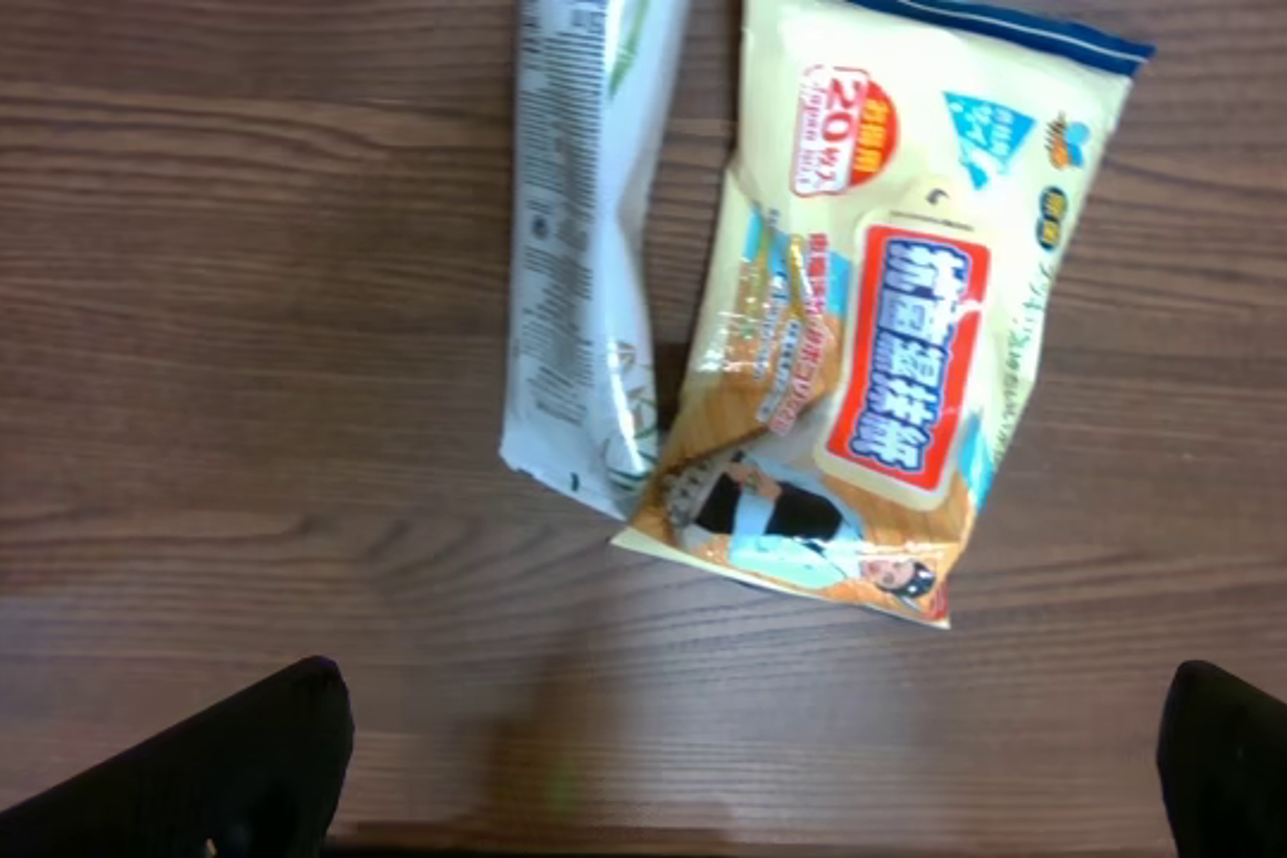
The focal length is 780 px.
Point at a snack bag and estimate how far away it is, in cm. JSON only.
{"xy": [933, 106], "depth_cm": 23.7}
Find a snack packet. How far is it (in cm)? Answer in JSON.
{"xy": [599, 48], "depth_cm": 20.9}
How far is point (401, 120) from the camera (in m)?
0.261
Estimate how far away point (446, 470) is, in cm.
31.7
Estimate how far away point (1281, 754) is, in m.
0.071
